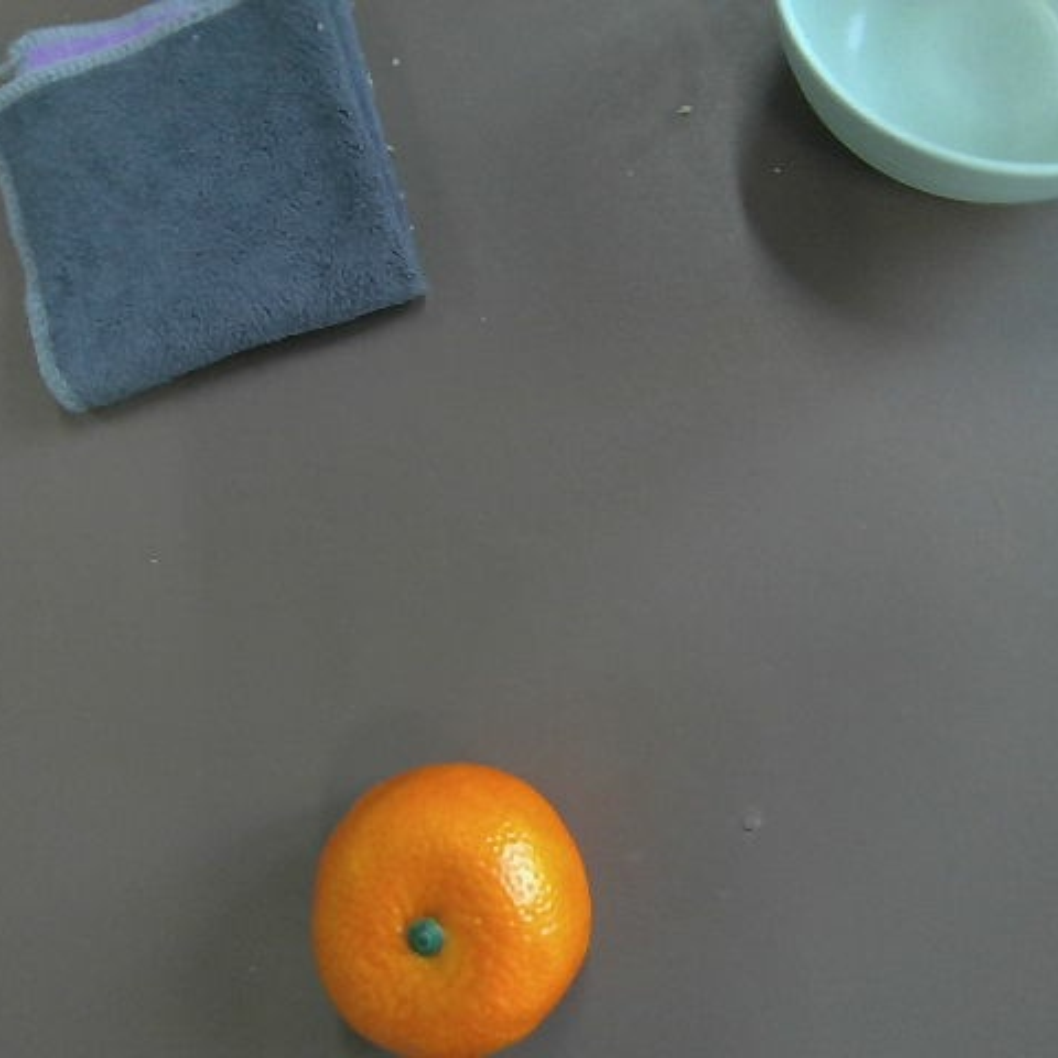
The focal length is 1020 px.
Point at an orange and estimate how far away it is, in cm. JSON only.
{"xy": [452, 909], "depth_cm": 24.3}
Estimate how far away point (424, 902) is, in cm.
24.4
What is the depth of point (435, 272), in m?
0.326
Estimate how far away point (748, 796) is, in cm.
29.2
